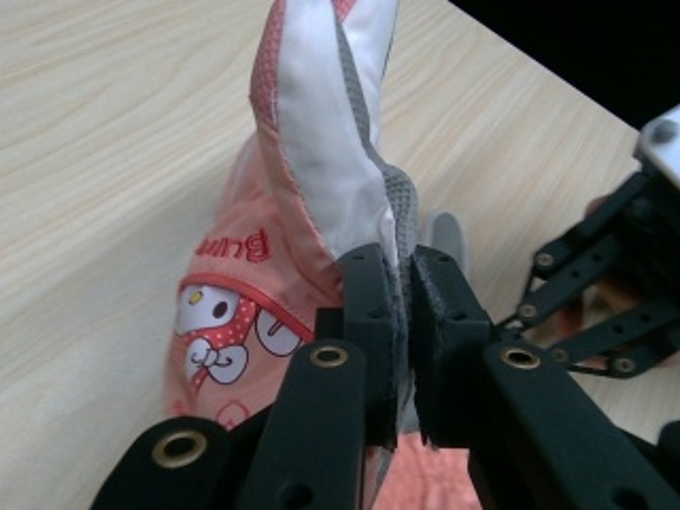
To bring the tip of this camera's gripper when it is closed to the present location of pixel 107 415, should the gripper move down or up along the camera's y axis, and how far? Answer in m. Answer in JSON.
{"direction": "down", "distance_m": 0.054}

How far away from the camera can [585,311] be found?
199 mm

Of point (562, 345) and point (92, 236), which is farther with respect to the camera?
point (92, 236)

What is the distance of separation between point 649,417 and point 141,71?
0.350 m

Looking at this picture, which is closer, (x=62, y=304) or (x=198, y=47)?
(x=62, y=304)

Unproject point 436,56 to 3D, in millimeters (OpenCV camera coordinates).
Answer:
(78, -161, 370)

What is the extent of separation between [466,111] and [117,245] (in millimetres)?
257

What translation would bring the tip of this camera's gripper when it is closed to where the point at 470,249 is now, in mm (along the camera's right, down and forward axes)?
(65, -11, 160)

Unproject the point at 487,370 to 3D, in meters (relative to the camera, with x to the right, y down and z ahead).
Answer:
(0.022, 0.017, 0.068)

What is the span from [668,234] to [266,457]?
0.181m

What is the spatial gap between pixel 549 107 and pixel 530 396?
37.7 centimetres

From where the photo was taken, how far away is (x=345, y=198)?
0.111 m

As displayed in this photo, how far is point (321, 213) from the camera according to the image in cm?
11.2

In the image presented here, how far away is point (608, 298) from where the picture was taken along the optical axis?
0.193 m

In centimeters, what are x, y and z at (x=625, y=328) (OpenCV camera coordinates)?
(10.9, 2.8, 17.1)

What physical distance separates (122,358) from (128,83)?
0.164 meters

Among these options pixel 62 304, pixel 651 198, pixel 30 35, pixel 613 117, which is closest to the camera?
pixel 651 198

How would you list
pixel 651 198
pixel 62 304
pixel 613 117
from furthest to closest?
pixel 613 117 → pixel 62 304 → pixel 651 198

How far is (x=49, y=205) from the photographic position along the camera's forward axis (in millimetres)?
217

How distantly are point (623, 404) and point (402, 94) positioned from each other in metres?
0.242

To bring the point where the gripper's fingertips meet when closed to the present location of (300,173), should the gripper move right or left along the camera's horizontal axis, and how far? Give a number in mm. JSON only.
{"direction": "left", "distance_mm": 22}

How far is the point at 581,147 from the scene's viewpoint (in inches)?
14.16

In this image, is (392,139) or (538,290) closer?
(538,290)

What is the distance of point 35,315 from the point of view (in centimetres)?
19.1

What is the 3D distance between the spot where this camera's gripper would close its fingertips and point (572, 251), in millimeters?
114

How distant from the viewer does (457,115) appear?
33.7cm

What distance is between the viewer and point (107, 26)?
0.288 metres
